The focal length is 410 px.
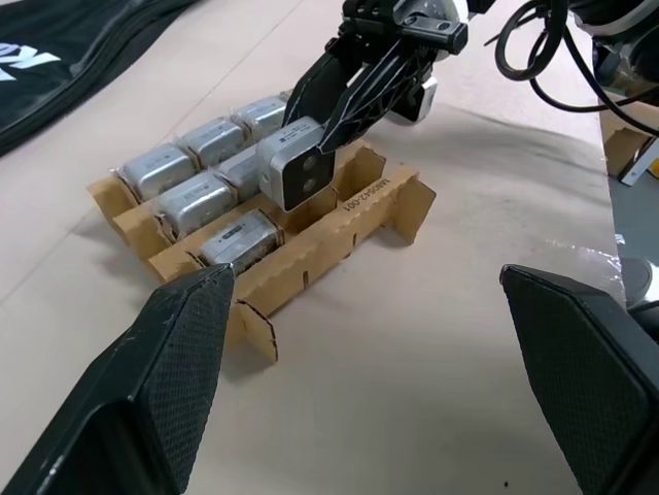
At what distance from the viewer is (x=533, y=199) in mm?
321

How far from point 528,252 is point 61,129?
15.38 inches

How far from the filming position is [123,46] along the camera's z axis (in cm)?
42.1

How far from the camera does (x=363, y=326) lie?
24.1cm

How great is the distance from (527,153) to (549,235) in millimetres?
100

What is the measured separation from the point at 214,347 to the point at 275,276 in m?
0.138

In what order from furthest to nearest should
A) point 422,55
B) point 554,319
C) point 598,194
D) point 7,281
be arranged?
point 598,194, point 7,281, point 422,55, point 554,319

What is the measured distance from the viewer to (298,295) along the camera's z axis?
0.253 meters

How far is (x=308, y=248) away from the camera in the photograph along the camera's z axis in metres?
0.238

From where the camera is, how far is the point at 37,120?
33.3 centimetres

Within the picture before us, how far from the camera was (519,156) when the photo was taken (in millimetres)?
355

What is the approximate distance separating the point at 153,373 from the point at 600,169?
1.325ft

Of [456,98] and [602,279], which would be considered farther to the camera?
[456,98]

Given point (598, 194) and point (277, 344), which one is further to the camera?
point (598, 194)

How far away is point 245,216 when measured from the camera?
230 mm

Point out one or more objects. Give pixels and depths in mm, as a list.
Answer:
- tray [362, 211]: 258 mm

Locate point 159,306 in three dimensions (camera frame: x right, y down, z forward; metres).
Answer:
(-0.031, 0.010, 0.073)

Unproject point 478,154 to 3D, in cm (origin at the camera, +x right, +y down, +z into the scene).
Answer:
(13.0, -8.4, 35.3)
